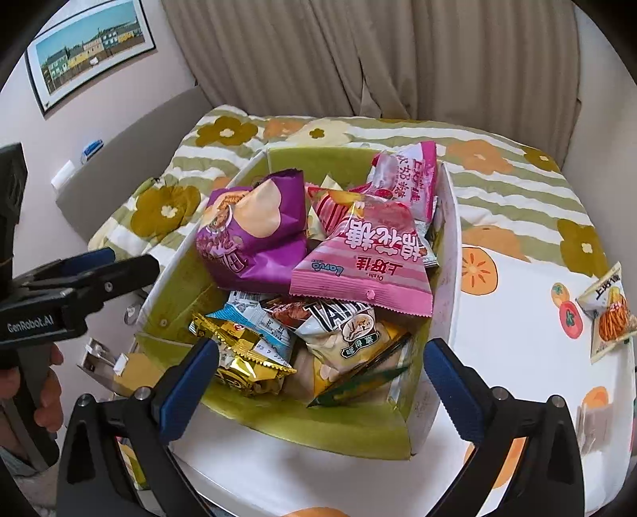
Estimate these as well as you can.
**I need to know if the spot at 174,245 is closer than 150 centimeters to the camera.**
yes

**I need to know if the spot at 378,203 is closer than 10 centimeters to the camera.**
no

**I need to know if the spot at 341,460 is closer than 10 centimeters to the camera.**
no

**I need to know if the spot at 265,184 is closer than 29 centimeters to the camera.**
yes

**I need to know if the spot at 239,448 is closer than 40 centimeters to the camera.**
yes

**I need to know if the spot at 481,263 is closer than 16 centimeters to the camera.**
no

